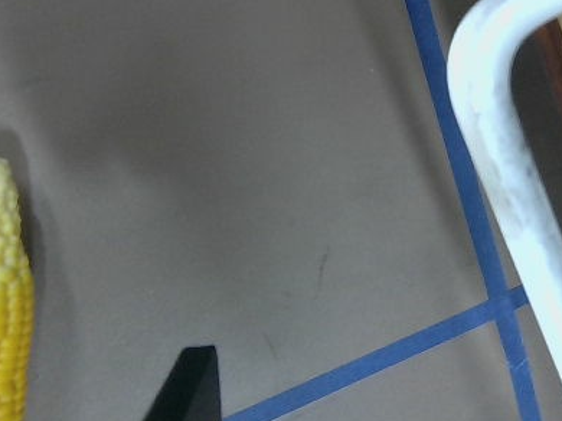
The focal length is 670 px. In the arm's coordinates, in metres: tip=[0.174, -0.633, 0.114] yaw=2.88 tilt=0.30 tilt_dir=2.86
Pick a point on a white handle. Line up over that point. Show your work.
White handle: pixel (487, 39)
Going straight down, the gripper lands at: (315, 230)
Gap right in the picture ≈ -0.002 m
Gap up in the picture ≈ 0.076 m
Picture right, in the arm's axes = (cos(yaw), sin(yaw)) = (cos(2.88), sin(2.88)) = (-0.966, 0.259)
Picture up, in the arm's axes = (-sin(yaw), cos(yaw)) = (-0.259, -0.966)
Move = gap right × picture right + gap up × picture up = -0.002 × (-0.966, 0.259) + 0.076 × (-0.259, -0.966) = (-0.018, -0.074) m
Goal = tip + move = (0.174, -0.633) + (-0.018, -0.074) = (0.156, -0.707) m
Length of the move = √((-0.018)² + (-0.074)²) = 0.076 m
Lined up before the move (within 0.02 m)? 0.076 ≥ 0.02, so no
